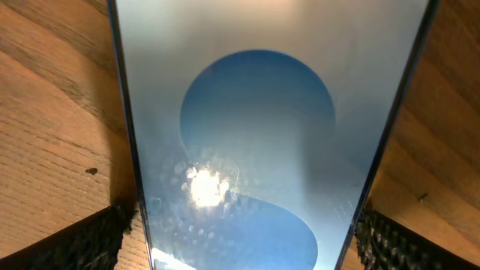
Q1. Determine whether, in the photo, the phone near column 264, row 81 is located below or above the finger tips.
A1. In the photo, the phone near column 264, row 81 is above the finger tips.

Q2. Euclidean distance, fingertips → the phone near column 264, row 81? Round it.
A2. Around 6 cm, I'd say.

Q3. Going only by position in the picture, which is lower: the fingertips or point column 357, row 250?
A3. Point column 357, row 250 is lower in the picture.

